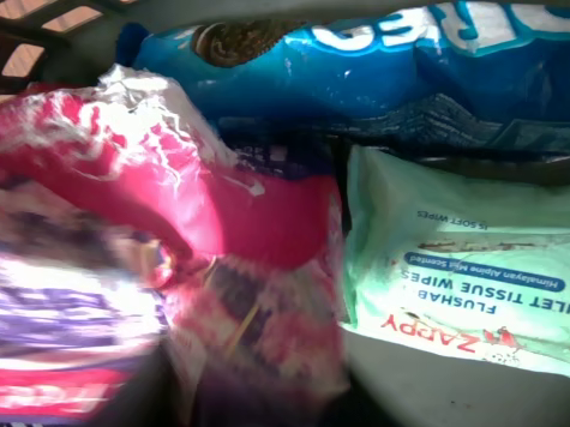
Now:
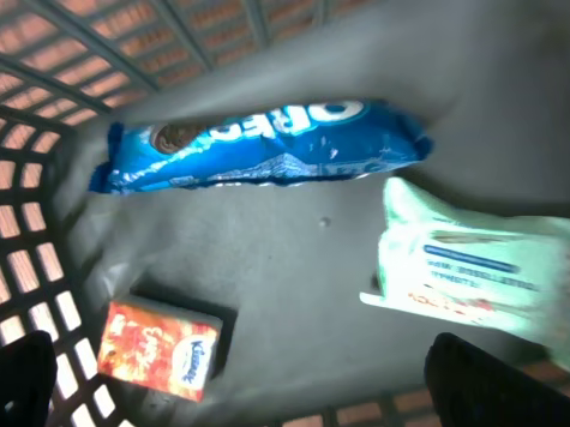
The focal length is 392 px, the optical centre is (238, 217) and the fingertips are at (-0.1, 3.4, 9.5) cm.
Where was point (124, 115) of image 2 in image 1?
[146, 15]
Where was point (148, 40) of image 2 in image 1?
out of view
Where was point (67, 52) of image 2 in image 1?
out of view
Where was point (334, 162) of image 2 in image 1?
[544, 121]
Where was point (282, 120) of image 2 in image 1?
[456, 24]
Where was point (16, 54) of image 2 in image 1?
out of view
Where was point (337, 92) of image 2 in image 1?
out of view
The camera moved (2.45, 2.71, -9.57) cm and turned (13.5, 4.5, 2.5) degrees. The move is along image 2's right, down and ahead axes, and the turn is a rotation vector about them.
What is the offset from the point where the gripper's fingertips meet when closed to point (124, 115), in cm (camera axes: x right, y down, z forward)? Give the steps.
Match in image 1: (146, 15)
Lens distortion: small
Without the rotation = (146, 15) rotated by (-13.5, -4.5, -2.5) degrees = (116, 122)
Shift in x = 116 - 124 = -8 px, too small to triangulate
Depth ≈ 26.4 cm
Right of the camera = (x - centre x) × depth / focal length = (124 - 238) × 26.4 / 392 = -7.7 cm
Down from the camera = (y - centre y) × depth / focal length = (115 - 217) × 26.4 / 392 = -6.9 cm
Offset = (right, down, depth) - fingertips = (-7.7, -6.9, 26.4) - (-0.1, 3.4, 9.5) = (-7.6, -10.3, 16.9) cm
Would the fingertips close on that exact spot? no
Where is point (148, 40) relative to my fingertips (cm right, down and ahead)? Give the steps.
Match in image 1: out of view, so can't triangulate
Depth ≈ 18.8 cm
Right of the camera = (x - centre x) × depth / focal length = (148 - 238) × 18.8 / 392 = -4.3 cm
Down from the camera = (y - centre y) × depth / focal length = (40 - 217) × 18.8 / 392 = -8.5 cm
Offset = (right, down, depth) - fingertips = (-4.3, -8.5, 18.8) - (-0.1, 3.4, 9.5) = (-4.2, -11.9, 9.3) cm
Would the fingertips close on that exact spot? no
